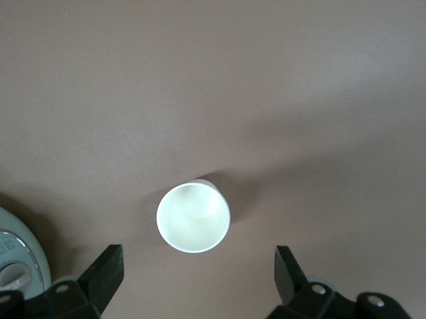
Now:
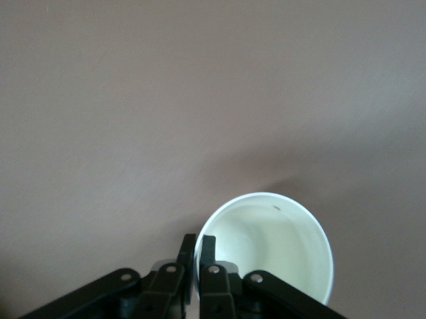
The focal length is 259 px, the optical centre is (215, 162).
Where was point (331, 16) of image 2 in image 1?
[271, 27]
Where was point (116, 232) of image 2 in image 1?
[121, 172]
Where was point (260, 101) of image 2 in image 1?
[218, 87]
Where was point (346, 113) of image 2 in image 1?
[275, 97]
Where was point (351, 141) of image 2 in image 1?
[277, 117]
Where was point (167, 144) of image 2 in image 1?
[155, 115]
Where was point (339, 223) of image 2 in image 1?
[266, 170]
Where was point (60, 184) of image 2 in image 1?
[83, 140]
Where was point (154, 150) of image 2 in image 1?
[146, 119]
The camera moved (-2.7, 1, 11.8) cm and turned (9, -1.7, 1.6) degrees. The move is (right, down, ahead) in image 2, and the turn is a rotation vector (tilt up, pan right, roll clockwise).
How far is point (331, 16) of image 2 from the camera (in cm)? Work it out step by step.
Same point in image 1: (271, 27)
Lens distortion: small
Corrected for the turn = (271, 27) rotated by (-9, 1.7, -1.6) degrees = (272, 73)
Parallax in x = 272 − 331 = -59 px
Pixels from centre = 272 − 215 = 57 px
Depth = (focal length × move right − pixels from centre × move ahead) ÷ parallax = (259 × (-2.7) − 57 × 11.8) ÷ (-59) = (-699.3 − 672.6) ÷ (-59) = -1371.9 ÷ (-59) = 23.3 cm
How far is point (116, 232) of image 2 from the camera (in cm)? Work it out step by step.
Same point in image 1: (121, 172)
Lens distortion: small
Corrected for the turn = (121, 172) rotated by (-9, 1.7, -1.6) degrees = (129, 216)
Parallax in y = 216 − 232 = -16 px
Pixels from centre = 216 − 162 = 54 px
Depth = (focal length × move down − pixels from centre × move ahead) ÷ parallax = (259 × 1 − 54 × 11.8) ÷ (-16) = (259 − 637.2) ÷ (-16) = -378.2 ÷ (-16) = 23.6 cm
